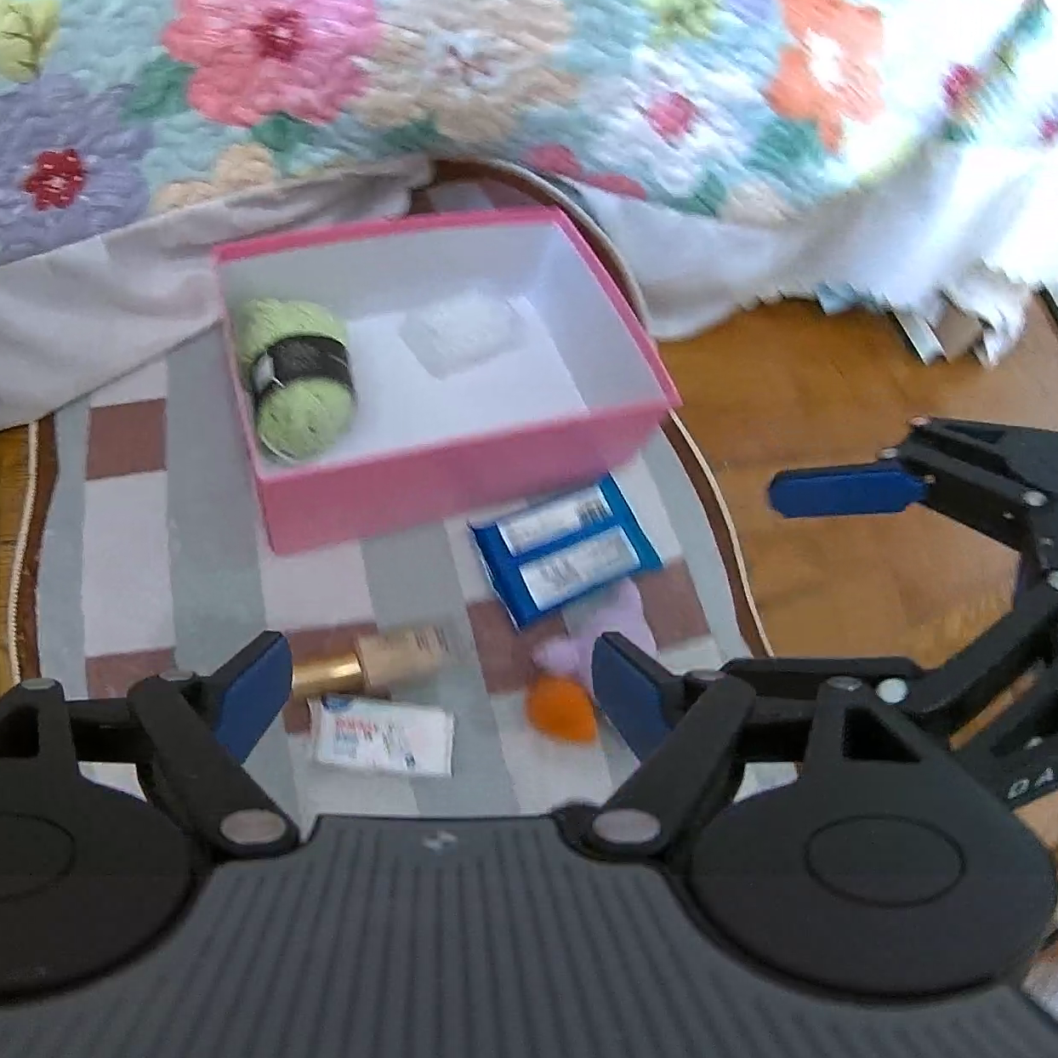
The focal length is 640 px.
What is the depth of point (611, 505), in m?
0.452
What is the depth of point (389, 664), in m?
0.357
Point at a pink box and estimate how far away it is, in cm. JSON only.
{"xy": [521, 432], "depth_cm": 36.1}
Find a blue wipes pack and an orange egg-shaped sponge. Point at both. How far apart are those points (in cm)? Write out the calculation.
Blue wipes pack: at (545, 555), depth ≈ 42.6 cm
Orange egg-shaped sponge: at (559, 705), depth ≈ 36.0 cm
Gap in the image plane ≈ 8.5 cm
Depth gap = 42.6 − 36.0 = 6.6 cm
Total distance = √(gap in the image plane² + depth gap²) = √(8.5² + 6.6²) = 10.8 cm
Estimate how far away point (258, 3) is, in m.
0.315
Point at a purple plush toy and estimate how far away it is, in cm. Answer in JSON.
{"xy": [616, 609], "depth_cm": 42.2}
